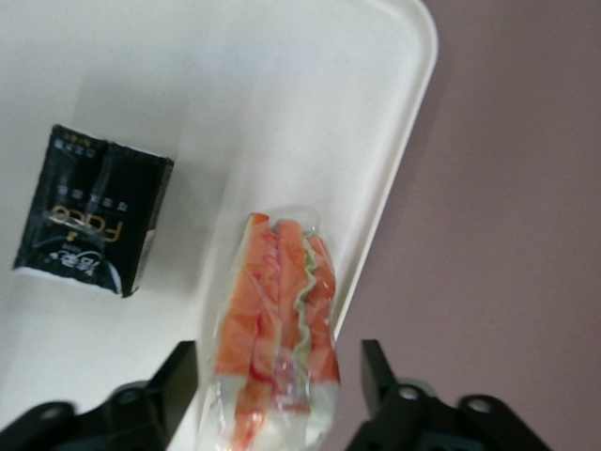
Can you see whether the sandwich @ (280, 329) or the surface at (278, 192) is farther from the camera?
The surface at (278, 192)
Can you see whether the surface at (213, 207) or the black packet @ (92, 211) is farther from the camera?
The surface at (213, 207)
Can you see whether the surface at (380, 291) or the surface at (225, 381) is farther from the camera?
The surface at (380, 291)
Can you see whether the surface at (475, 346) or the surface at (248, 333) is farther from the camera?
The surface at (475, 346)
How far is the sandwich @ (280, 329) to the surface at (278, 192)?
89 millimetres
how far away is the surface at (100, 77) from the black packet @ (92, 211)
79 millimetres
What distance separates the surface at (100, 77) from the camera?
195 millimetres
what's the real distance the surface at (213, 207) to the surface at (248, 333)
85 millimetres
